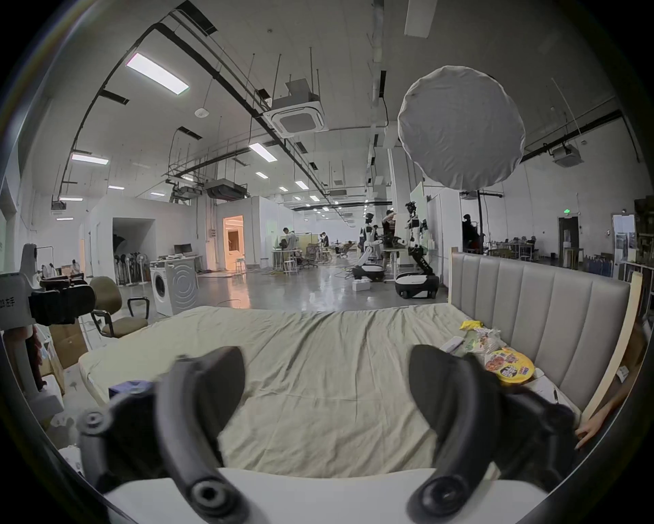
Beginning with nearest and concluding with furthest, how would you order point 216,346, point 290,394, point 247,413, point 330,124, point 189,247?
point 247,413 < point 290,394 < point 216,346 < point 330,124 < point 189,247

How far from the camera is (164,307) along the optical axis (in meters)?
2.19

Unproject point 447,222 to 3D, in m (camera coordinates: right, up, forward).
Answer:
(2.039, 0.671, 2.834)

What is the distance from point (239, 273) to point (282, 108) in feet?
17.70

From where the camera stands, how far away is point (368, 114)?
193.52 inches

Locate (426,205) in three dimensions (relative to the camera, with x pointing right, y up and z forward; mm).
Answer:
(2097, 1187, 3630)

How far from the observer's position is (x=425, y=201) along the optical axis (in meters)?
3.63

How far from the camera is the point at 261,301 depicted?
10.834 feet

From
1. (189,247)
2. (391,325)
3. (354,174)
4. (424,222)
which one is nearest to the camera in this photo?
(391,325)

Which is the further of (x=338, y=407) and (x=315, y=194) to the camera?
(x=315, y=194)

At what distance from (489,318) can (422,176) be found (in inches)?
242.47

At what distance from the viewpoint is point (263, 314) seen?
1223 millimetres

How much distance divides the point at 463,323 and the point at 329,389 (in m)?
0.73

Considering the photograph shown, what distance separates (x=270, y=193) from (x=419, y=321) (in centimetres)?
818.8

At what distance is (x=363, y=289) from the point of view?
3642 mm

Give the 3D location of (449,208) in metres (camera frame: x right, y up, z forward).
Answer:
(1.996, 0.877, 2.689)

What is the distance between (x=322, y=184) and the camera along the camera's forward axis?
788.1 cm

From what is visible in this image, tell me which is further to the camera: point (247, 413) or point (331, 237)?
point (331, 237)

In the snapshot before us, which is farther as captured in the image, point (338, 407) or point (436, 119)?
point (436, 119)

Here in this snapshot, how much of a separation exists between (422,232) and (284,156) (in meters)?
6.14

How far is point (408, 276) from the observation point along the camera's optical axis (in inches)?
115.68

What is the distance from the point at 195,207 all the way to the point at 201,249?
5.990 ft

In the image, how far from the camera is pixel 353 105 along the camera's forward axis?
4555mm
